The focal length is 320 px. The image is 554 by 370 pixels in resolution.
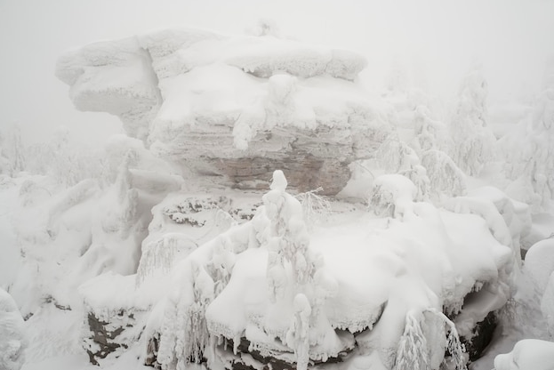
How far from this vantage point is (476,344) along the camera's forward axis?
7.85 m

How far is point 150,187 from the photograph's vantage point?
14852mm

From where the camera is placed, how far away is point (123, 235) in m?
13.1

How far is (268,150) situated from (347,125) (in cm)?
274

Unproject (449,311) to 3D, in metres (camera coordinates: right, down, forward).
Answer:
(3.91, 2.87, 7.22)

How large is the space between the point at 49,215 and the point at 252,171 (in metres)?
9.72

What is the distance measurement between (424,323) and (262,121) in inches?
257

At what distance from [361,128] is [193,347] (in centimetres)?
796

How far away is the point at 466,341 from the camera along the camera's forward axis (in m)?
7.52

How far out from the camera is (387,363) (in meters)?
5.57

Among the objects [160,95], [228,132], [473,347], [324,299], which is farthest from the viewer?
[160,95]

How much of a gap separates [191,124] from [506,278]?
10.2 meters

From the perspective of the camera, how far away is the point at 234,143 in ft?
31.0

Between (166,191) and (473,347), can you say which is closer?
(473,347)

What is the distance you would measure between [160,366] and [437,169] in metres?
12.6

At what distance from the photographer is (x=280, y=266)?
5399mm

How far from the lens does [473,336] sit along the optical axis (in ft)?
25.3

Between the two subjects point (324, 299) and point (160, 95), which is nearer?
point (324, 299)

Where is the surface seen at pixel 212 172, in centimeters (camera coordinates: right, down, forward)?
(-248, -47, 1232)

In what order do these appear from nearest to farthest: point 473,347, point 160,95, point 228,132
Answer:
point 473,347
point 228,132
point 160,95

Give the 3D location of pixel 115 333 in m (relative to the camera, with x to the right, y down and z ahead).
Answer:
(-4.26, 3.91, 8.38)

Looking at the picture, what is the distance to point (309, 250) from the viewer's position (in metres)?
5.48

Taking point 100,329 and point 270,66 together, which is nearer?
point 100,329
